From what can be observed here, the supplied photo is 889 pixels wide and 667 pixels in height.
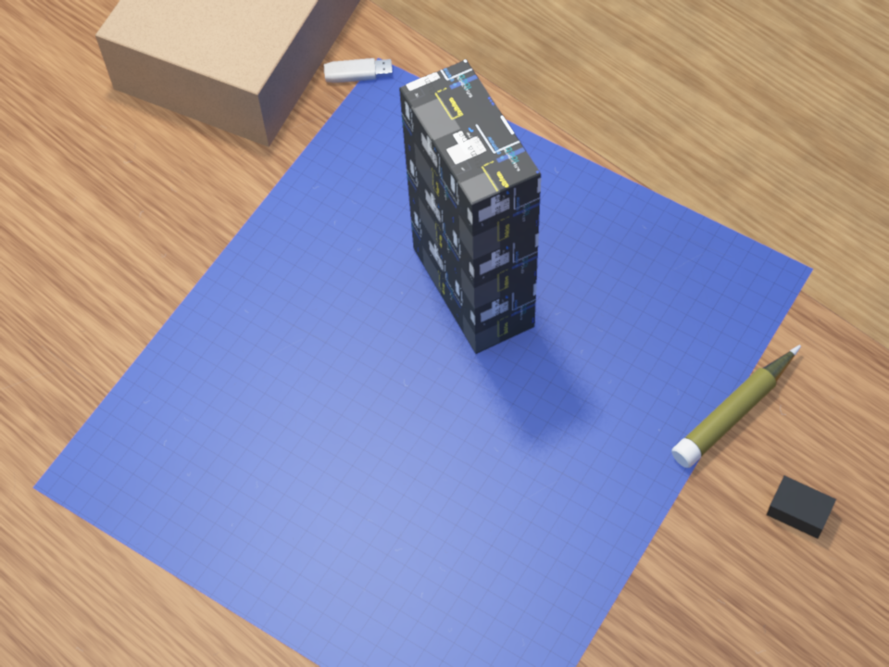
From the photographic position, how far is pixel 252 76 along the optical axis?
41.76 inches

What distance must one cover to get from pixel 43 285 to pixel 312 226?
7.24 inches

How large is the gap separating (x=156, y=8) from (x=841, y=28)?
109.1 cm

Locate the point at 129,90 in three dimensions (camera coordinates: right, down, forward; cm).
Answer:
(-22.5, -17.3, 112.6)

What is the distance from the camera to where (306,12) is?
108.6 centimetres

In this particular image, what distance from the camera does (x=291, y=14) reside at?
1086 mm

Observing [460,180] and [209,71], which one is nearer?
[460,180]

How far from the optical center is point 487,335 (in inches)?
39.70

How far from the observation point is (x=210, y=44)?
3.526 feet

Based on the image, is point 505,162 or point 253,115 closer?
point 505,162

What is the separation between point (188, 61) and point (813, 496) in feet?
1.64

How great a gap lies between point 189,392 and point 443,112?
0.26m

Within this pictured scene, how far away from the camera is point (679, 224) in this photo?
3.498 feet

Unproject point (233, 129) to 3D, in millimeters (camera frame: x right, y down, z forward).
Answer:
(-148, -143, 1107)

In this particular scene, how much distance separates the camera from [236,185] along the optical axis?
1.09 m

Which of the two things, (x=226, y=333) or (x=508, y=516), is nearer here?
(x=508, y=516)

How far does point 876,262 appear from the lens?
5.801 feet
